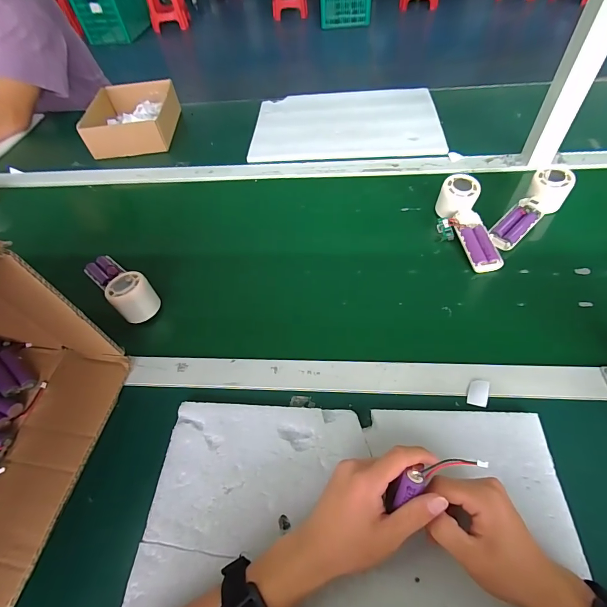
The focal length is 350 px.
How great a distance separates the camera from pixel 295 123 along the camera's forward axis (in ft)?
2.635

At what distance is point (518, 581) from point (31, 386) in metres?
0.548

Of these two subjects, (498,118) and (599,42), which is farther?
(498,118)

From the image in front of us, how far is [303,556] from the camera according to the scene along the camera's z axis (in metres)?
0.284

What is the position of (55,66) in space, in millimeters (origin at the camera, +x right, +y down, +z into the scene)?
(-628, -600, 893)

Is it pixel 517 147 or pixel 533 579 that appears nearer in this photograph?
pixel 533 579

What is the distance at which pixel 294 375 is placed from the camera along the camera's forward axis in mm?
444

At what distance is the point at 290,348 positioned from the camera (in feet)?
1.694

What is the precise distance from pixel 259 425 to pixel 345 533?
15.5 centimetres

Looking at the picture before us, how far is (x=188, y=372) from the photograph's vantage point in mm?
460

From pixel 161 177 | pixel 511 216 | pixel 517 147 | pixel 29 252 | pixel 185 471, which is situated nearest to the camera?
pixel 185 471

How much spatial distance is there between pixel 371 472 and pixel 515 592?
0.417ft

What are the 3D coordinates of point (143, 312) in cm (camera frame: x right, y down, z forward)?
(-22.9, 1.2, 50.4)

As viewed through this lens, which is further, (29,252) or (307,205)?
(29,252)

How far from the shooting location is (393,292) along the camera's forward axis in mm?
515

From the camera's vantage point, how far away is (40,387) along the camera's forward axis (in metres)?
0.452

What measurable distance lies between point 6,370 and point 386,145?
744mm

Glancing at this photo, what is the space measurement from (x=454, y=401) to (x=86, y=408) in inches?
18.28

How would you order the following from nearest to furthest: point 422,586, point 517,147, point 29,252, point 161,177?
point 422,586 < point 517,147 < point 161,177 < point 29,252

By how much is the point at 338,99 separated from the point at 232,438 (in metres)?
0.824

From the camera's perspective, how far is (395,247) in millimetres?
565

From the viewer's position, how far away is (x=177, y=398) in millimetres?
426

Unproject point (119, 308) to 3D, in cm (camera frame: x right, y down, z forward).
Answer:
(-25.8, 0.7, 49.3)
